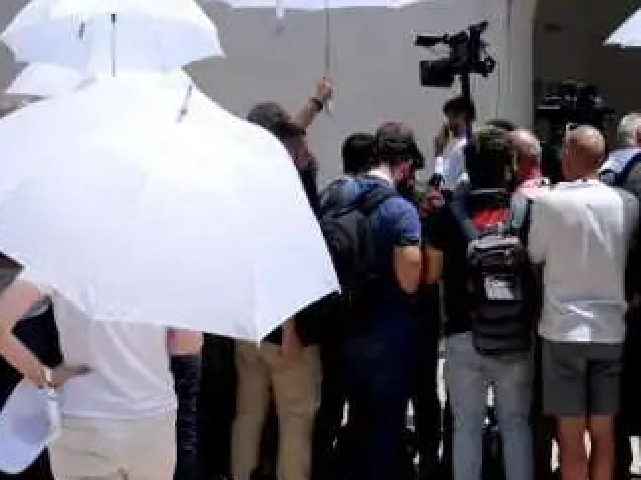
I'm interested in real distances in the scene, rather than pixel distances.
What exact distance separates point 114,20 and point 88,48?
0.86 feet

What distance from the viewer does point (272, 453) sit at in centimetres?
720

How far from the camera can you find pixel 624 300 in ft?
21.5

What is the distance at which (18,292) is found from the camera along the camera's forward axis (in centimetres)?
430

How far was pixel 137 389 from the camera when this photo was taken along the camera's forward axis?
14.5ft

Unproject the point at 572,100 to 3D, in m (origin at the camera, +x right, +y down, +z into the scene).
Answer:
(1.22, -0.68, 8.26)

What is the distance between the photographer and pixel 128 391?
441 cm

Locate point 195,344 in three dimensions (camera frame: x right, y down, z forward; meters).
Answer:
(-0.35, 0.29, 4.71)

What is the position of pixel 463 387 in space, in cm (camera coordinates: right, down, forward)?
(57, 59, 685)

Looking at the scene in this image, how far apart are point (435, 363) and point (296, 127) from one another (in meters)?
1.16

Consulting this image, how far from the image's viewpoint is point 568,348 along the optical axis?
6.51m

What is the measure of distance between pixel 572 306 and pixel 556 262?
0.18 m

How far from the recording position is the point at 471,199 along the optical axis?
6.78 meters

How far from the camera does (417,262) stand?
663 cm

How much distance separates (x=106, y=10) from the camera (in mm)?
8420

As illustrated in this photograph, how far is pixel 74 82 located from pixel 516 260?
3355 millimetres

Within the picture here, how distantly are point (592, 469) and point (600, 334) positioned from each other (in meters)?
0.58

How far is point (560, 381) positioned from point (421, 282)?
2.26ft
